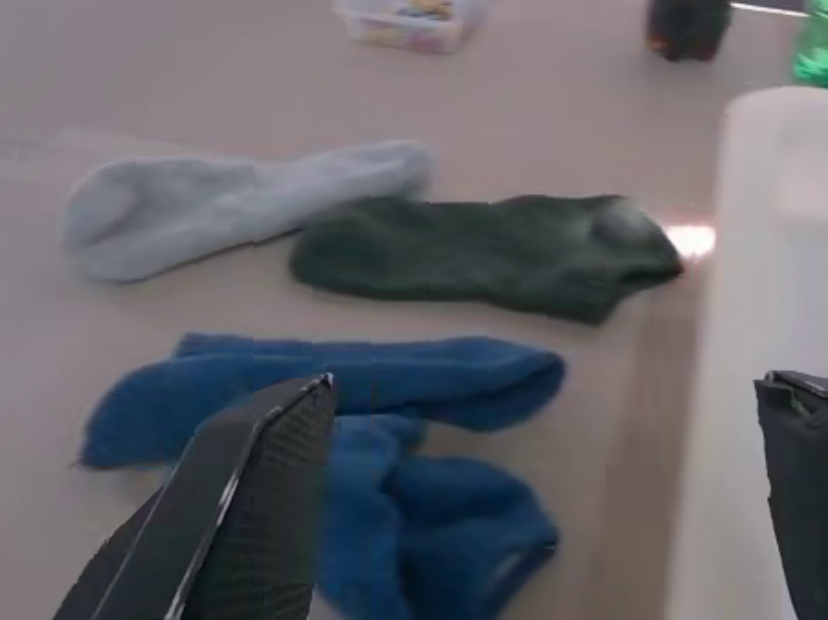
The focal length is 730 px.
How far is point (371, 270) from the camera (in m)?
0.344
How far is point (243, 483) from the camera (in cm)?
6.9
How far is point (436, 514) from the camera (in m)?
0.225
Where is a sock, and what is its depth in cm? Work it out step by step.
Pixel: (140, 217)
Edges: (63, 241), (372, 143)
Size in pixels = √((372 - 63)² + (241 - 143)²) = 324 px
Real size ≈ 15.9 cm
Depth = focal length × real size / size in pixels = 730 × 15.9 / 324 = 35.8 cm
